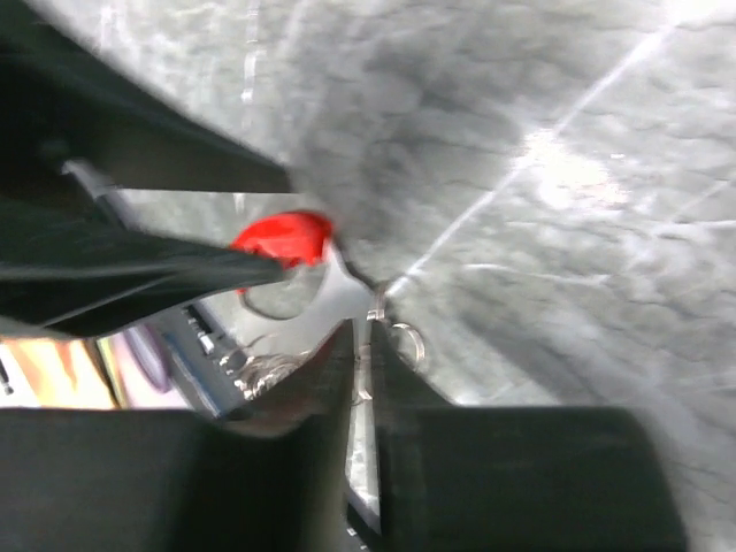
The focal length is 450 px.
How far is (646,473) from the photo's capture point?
31 millimetres

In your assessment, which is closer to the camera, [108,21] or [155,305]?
[155,305]

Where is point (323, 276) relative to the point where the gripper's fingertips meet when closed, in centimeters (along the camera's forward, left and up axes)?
(6.6, 2.0, 1.7)

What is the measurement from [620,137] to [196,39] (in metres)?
0.218

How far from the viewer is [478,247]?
5.77 inches

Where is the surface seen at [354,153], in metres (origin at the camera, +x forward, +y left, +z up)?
(0.175, 0.008, 0.046)

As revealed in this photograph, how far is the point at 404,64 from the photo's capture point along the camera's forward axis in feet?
0.479

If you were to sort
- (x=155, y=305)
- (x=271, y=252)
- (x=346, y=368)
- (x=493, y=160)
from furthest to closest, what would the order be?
(x=271, y=252), (x=155, y=305), (x=493, y=160), (x=346, y=368)

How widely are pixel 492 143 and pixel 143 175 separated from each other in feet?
0.408

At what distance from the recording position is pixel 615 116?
10.7 centimetres

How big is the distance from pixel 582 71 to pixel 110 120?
0.436 feet

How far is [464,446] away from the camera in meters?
0.032

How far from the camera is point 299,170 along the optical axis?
0.669 feet

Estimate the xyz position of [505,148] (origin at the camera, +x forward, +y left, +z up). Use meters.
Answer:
(0.130, -0.037, 0.036)

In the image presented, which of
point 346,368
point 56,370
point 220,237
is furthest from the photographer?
point 56,370

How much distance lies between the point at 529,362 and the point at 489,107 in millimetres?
80

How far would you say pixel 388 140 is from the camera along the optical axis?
161 millimetres

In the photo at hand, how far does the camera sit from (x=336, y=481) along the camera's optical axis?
0.285 ft

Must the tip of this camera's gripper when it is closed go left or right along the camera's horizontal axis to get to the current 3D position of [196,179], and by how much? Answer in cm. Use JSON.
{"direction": "left", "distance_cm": 6.2}

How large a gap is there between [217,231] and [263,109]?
10.2 cm

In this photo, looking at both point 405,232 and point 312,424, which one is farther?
point 405,232

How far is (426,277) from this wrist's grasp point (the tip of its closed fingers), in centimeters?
3.4

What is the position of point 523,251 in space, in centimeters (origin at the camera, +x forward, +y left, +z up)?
(13.5, -4.4, 0.7)

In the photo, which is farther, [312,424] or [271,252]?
[271,252]

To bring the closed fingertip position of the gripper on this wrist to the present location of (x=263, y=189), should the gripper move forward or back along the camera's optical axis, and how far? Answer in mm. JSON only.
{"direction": "forward", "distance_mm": 26}

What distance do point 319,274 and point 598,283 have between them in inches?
5.11

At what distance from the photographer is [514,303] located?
0.143m
